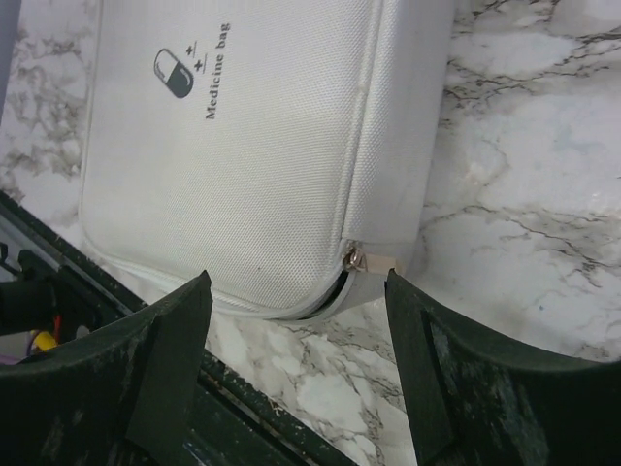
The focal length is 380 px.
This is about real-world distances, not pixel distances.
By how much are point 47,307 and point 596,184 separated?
0.551 m

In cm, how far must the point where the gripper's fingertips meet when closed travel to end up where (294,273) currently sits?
3.9

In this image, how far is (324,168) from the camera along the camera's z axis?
0.579 ft

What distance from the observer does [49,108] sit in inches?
19.56

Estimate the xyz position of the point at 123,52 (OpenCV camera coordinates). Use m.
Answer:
(-0.127, -0.122, 0.252)

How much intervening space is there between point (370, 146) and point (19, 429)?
150 millimetres

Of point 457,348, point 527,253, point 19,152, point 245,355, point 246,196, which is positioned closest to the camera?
point 457,348

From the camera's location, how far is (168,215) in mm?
229

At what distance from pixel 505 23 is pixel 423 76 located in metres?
0.076

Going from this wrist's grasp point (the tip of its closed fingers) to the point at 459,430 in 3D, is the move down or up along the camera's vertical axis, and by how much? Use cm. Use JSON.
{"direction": "down", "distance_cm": 2.1}

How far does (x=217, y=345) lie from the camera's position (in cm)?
34.1

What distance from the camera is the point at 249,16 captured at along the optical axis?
19.6 cm

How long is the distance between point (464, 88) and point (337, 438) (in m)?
0.257

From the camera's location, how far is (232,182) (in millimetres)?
202

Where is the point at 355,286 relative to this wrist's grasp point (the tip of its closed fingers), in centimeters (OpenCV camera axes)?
(2.7, 0.6, 3.8)

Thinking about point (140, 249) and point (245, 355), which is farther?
point (245, 355)

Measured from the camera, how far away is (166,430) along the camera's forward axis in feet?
0.344

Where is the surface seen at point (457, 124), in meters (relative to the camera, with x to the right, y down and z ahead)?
(0.091, -0.069, 0.238)

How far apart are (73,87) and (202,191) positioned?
1.253ft

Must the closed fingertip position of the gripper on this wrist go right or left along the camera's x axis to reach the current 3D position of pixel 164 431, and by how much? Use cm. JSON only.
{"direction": "left", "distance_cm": 3.5}

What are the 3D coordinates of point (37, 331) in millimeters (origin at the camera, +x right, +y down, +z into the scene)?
(-349, 122, 476)

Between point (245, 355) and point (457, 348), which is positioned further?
point (245, 355)

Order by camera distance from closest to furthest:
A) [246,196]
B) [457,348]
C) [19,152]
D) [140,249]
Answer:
[457,348]
[246,196]
[140,249]
[19,152]

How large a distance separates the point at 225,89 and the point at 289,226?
0.271 ft

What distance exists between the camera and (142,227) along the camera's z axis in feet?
0.795

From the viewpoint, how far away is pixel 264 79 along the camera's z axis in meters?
0.191
